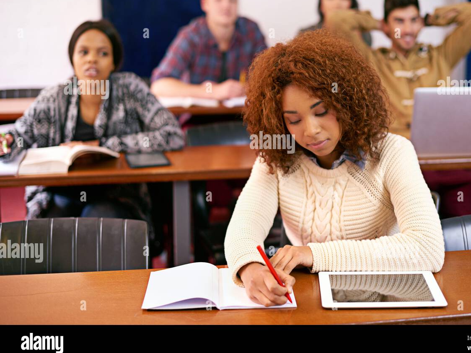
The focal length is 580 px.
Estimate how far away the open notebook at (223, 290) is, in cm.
122.7
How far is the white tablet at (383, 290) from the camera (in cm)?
122.1
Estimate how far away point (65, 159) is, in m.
2.275
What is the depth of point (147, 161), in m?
2.414
